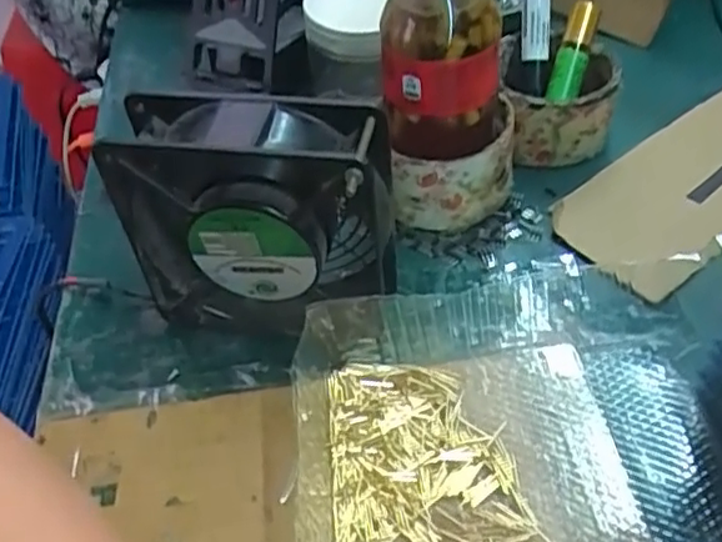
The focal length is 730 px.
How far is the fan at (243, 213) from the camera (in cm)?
34.2
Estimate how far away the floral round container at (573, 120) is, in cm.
44.6
